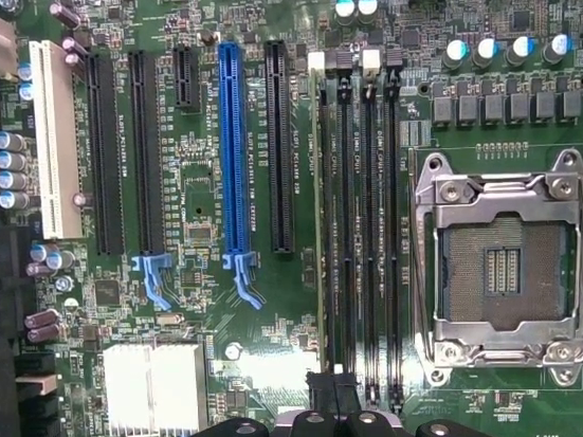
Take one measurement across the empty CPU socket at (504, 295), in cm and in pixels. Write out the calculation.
Physical size ≈ 8.2 cm
Edge pixels: (501, 175), (506, 364)
Size in the image = √((506 − 501)² + (364 − 175)²) = 189 px
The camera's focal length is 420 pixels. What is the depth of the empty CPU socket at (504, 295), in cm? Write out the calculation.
Depth = focal length × physical size / size in the image = 420 × 8.2 / 189 = 18.2 cm
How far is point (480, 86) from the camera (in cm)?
17.8
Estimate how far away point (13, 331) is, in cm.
18.8
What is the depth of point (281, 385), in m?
0.196
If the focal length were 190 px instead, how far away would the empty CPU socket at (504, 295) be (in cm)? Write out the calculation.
Depth = focal length × physical size / size in the image = 190 × 8.2 / 189 = 8.2 cm
